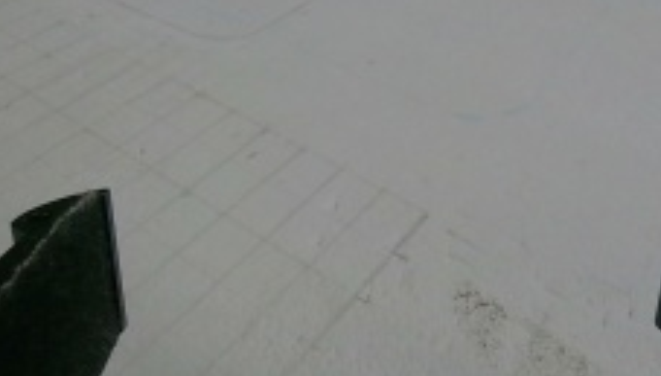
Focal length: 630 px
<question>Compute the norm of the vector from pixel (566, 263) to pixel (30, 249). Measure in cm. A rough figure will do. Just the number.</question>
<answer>19</answer>
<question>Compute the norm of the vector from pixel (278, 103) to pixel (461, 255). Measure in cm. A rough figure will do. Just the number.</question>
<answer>11</answer>
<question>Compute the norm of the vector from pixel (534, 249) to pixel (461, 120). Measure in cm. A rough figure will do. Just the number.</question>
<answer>7</answer>
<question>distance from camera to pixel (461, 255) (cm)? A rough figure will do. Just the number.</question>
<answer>22</answer>
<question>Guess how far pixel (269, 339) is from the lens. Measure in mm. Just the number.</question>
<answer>194</answer>
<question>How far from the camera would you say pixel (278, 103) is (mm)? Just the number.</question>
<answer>280</answer>
